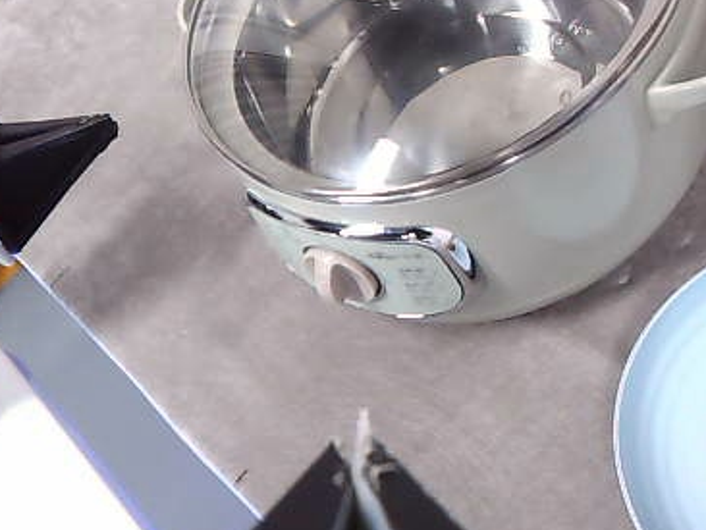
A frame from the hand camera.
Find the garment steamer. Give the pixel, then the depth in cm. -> The camera can't see the garment steamer from here.
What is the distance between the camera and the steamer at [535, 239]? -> 38.6 centimetres
